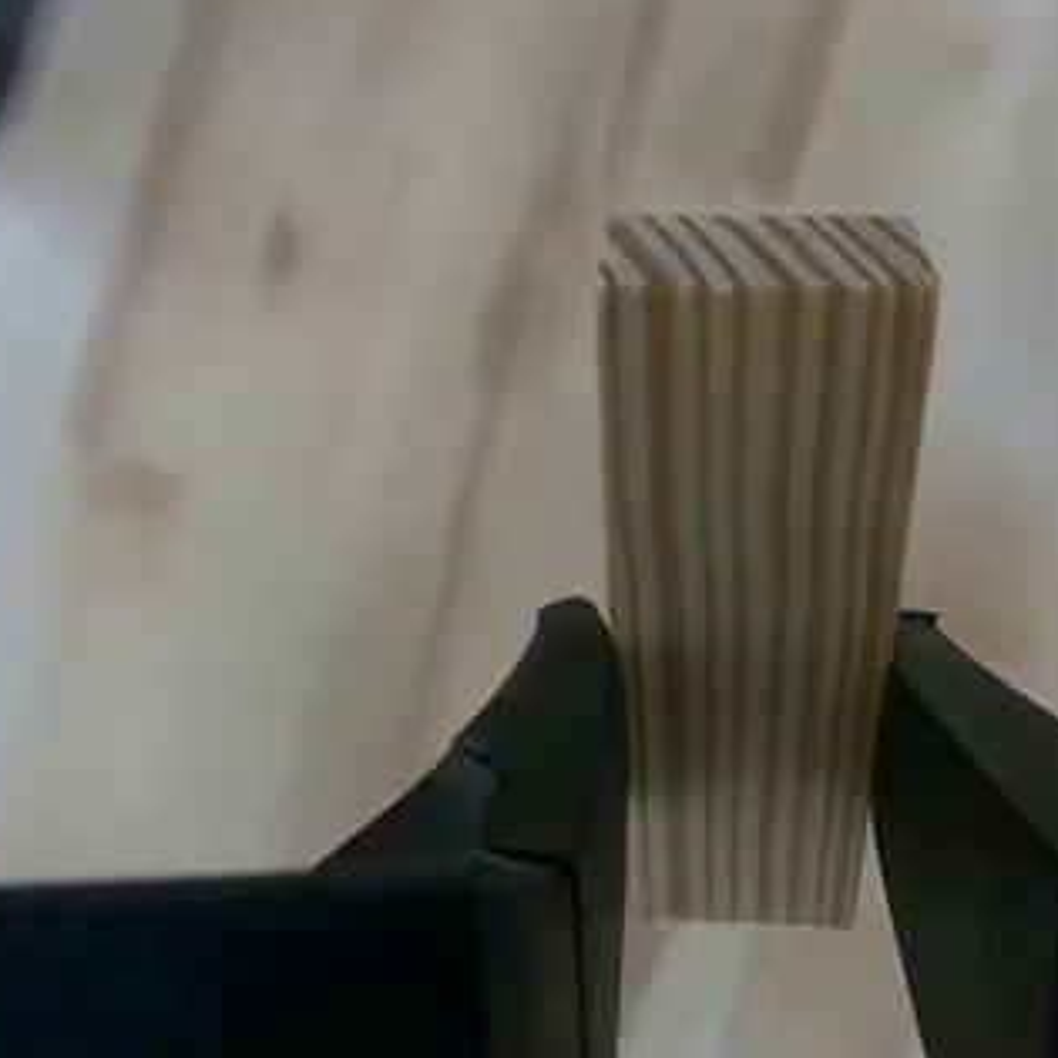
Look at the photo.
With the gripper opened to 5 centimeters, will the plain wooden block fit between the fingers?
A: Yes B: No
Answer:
A
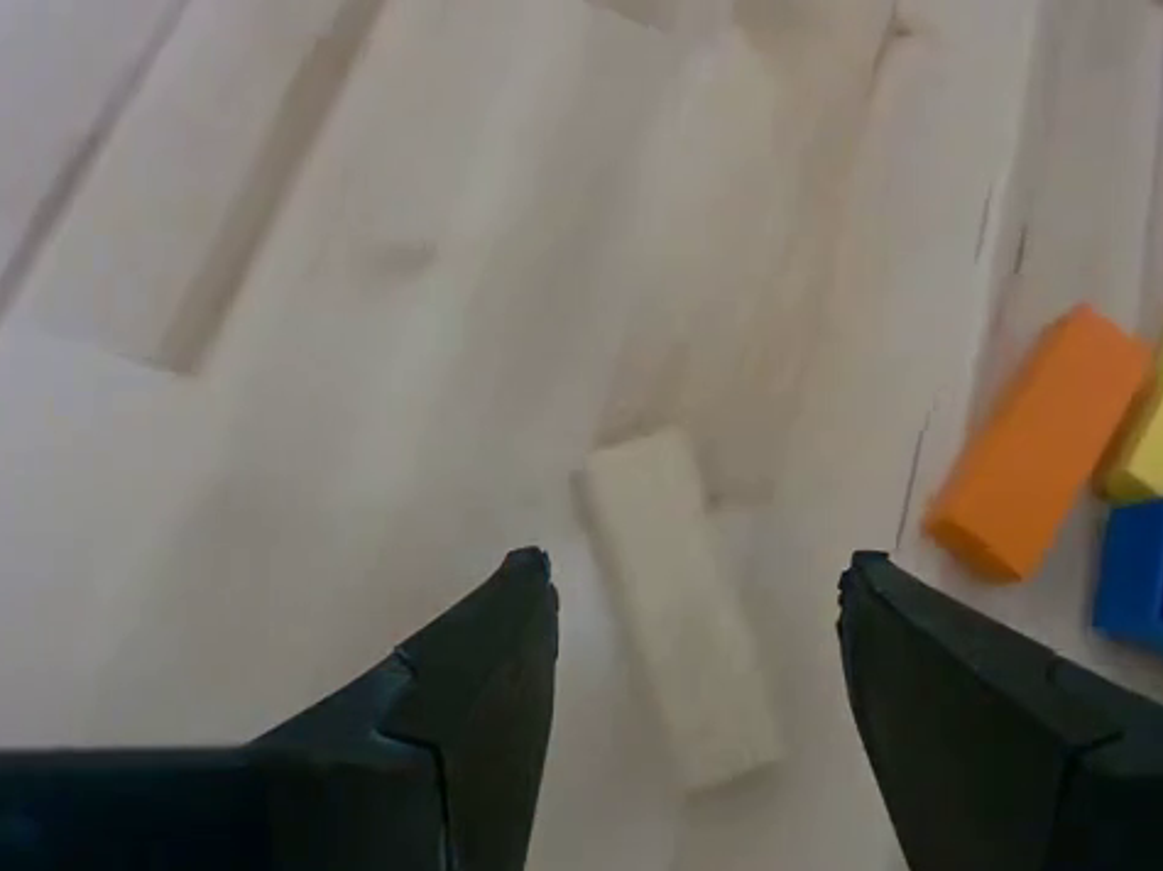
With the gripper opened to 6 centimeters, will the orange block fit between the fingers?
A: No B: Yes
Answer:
B
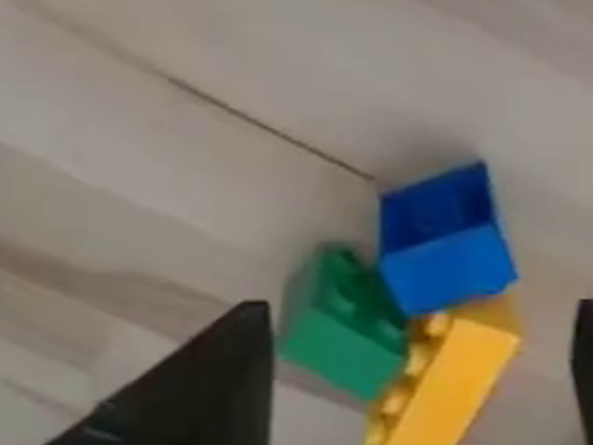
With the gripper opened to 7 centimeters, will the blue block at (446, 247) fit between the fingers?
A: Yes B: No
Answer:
A
